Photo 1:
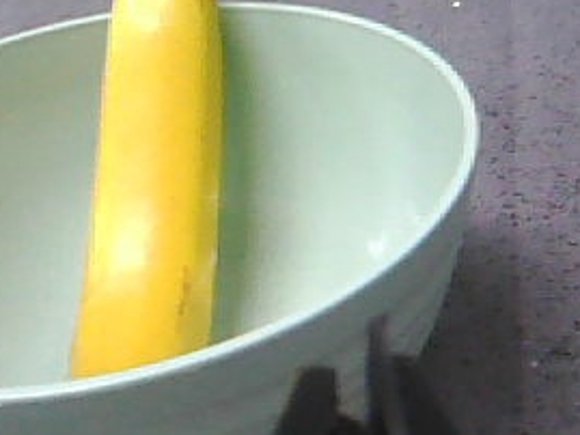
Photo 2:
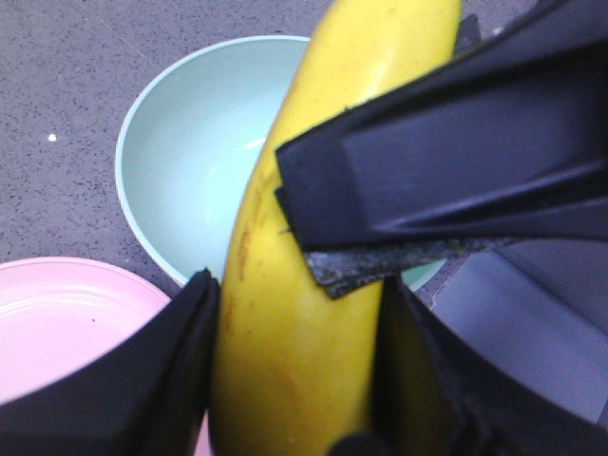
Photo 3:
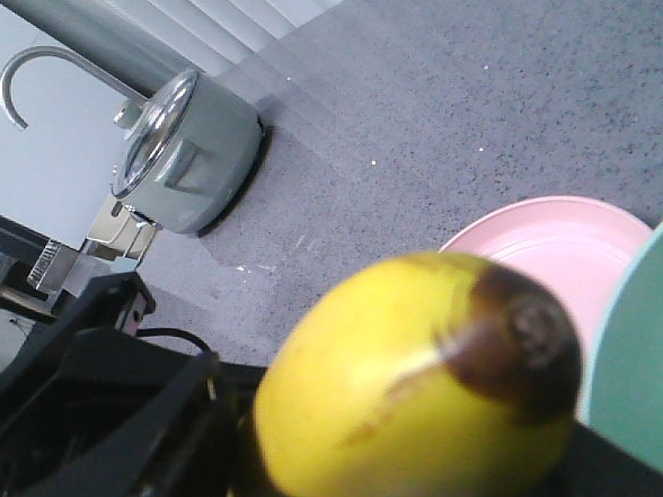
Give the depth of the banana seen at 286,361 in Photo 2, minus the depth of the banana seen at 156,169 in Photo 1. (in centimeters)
-22.6 centimeters
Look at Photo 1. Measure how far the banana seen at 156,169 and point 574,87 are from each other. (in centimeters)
25.0 centimeters
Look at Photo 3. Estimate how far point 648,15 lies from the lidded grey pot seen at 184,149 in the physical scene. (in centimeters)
56.7 centimeters
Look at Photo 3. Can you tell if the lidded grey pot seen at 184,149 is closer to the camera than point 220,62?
Yes
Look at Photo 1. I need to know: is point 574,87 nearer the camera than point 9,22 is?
Yes
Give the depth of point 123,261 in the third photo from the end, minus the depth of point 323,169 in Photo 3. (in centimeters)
-37.1 centimeters
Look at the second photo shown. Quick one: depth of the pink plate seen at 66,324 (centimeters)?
28.5 centimeters
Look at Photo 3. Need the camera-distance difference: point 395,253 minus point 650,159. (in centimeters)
15.1 centimeters
